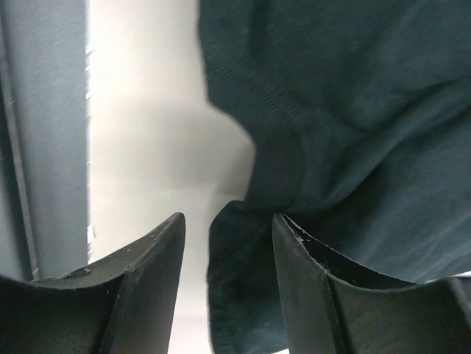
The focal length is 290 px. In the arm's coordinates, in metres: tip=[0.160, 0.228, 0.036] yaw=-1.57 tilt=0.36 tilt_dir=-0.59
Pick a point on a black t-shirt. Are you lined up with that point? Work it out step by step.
Black t-shirt: at (352, 110)
Where the gripper would land: (219, 187)
Error right in the image ≈ 0.058 m
Error up in the image ≈ 0.054 m
Image right, in the arm's axes = (cos(yaw), sin(yaw)) = (cos(-1.57), sin(-1.57)) = (0.001, -1.000)
Image up, in the arm's axes = (-sin(yaw), cos(yaw)) = (1.000, 0.001)
Move = error right × image right + error up × image up = 0.058 × (0.001, -1.000) + 0.054 × (1.000, 0.001) = (0.054, -0.058) m
New position = tip + move = (0.160, 0.228) + (0.054, -0.058) = (0.214, 0.170) m
Length of the move = √(0.054² + (-0.058)²) = 0.079 m
Lined up (within 0.02 m)? 0.079 ≥ 0.02, so no
